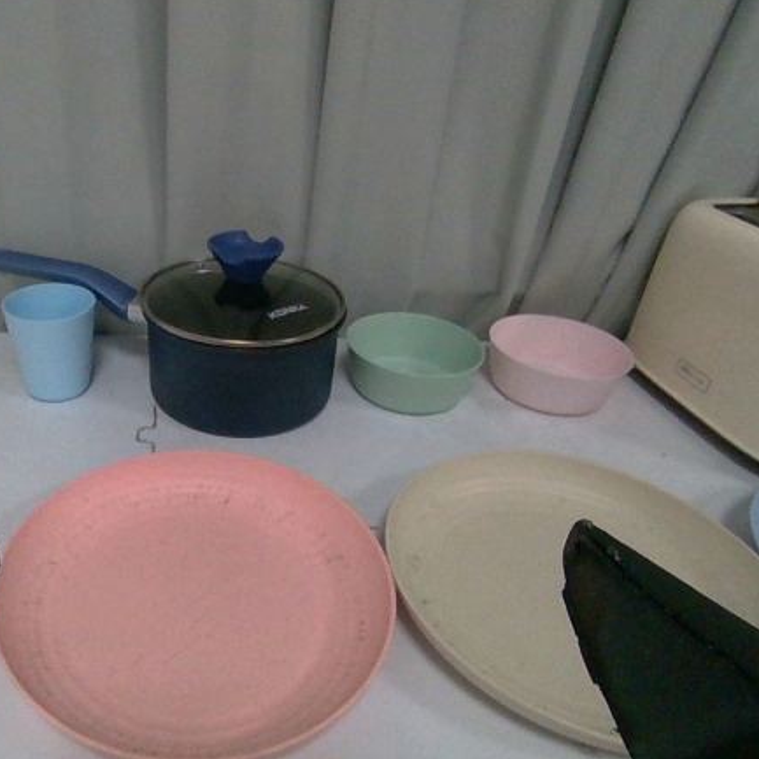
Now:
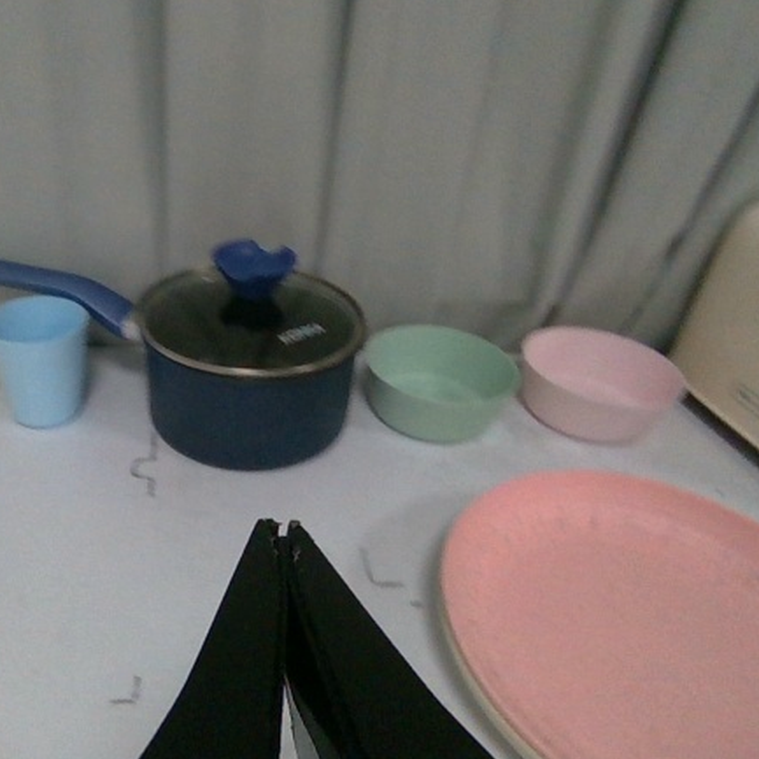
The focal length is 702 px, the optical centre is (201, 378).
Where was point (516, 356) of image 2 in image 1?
[484, 340]
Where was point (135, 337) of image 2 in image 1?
[138, 318]
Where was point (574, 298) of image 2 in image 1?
[536, 288]
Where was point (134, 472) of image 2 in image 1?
[137, 438]
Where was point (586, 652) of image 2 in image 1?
[534, 579]
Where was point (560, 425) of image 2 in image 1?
[523, 400]
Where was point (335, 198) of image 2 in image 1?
[319, 196]
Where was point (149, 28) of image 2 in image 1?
[153, 44]
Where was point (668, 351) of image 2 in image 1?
[625, 335]
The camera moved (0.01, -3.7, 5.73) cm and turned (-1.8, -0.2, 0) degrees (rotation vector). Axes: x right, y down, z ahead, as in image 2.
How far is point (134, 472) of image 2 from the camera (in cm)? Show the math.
In image 1: (137, 438)
Lens distortion: small
With the camera's turn undone = (137, 438) rotated by (1.8, 0.2, 0) degrees = (140, 416)
Disparity in y = 416 - 472 = -56 px
Pixels from centre = 416 - 378 = 38 px
Depth = (focal length × move down - pixels from centre × move ahead) / disparity = (702 × (-3.7) - 38 × 5.73) / (-56) = (-2597.4 - 217.74) / (-56) = -2815.14 / (-56) = 50.3 cm
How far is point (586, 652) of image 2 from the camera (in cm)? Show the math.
In image 1: (534, 579)
Lens distortion: small
With the camera's turn undone = (534, 579) rotated by (1.8, 0.2, 0) degrees = (534, 556)
Disparity in y = 556 - 652 = -96 px
Pixels from centre = 556 - 378 = 178 px
Depth = (focal length × move down - pixels from centre × move ahead) / disparity = (702 × (-3.7) - 178 × 5.73) / (-96) = (-2597.4 - 1019.94) / (-96) = -3617.34 / (-96) = 37.7 cm
